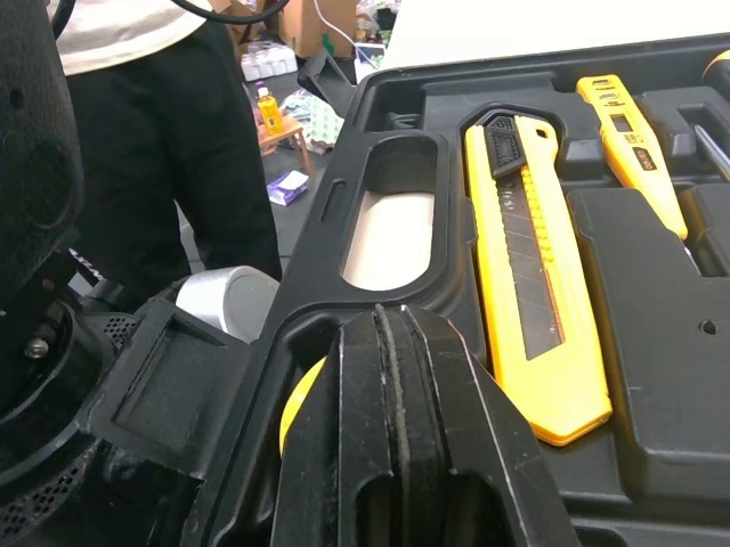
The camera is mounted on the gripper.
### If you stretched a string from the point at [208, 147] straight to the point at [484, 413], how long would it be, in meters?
0.657m

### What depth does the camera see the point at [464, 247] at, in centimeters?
13.1cm

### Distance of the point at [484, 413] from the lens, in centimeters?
6.3cm

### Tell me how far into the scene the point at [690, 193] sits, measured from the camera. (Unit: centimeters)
13.1cm

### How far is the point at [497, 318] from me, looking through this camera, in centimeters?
11.2cm

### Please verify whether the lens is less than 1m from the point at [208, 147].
Yes

